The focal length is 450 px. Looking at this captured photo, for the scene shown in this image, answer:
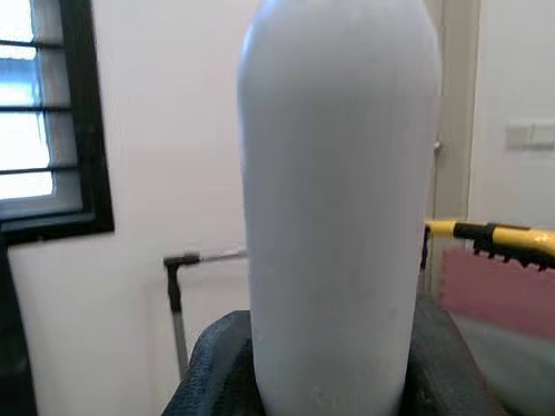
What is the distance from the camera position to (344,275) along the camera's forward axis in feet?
0.182

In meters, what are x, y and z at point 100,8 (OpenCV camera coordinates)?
(-0.335, -0.378, 0.854)

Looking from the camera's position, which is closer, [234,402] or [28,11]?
[234,402]

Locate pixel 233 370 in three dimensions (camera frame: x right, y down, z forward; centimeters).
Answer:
(-0.6, 2.4, 6.5)

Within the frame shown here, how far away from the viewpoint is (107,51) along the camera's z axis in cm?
86.7

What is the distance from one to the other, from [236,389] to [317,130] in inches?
1.46

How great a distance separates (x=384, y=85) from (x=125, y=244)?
36.78 inches

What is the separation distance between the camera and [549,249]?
1.030m

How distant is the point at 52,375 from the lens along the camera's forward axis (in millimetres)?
871

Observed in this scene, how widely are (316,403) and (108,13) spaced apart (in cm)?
94.9

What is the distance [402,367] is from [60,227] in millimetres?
901

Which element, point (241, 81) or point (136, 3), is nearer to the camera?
point (241, 81)

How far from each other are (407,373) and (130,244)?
36.31 inches

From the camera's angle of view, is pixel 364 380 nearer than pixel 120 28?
Yes

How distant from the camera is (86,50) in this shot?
855 millimetres

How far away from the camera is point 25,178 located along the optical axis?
32.74 inches

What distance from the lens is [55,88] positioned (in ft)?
2.765

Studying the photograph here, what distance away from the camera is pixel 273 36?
0.052 meters

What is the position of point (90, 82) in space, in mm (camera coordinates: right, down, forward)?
(-357, -239, 862)

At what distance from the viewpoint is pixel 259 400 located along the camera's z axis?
2.53 inches
